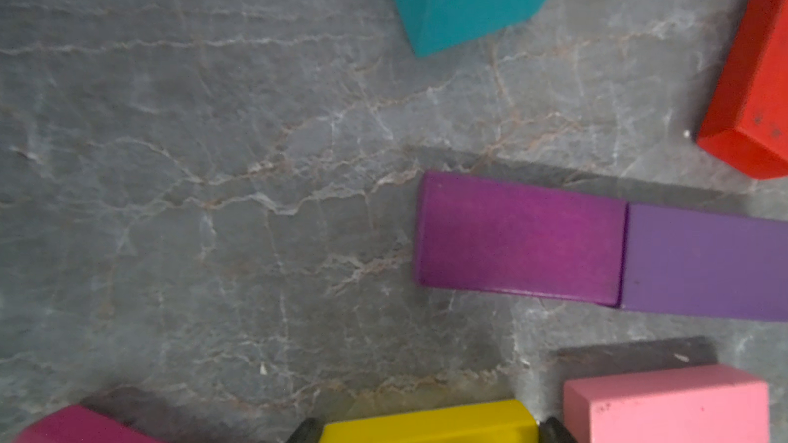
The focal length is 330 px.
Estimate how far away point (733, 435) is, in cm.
10.0
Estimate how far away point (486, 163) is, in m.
0.104
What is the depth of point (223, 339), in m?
0.094
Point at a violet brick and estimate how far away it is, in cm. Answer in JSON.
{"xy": [709, 261], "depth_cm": 9.8}
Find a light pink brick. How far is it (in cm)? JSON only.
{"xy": [670, 427], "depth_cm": 9.7}
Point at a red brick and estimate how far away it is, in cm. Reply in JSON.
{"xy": [783, 63], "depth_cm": 10.1}
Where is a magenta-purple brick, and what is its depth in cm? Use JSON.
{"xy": [519, 238], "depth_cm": 9.0}
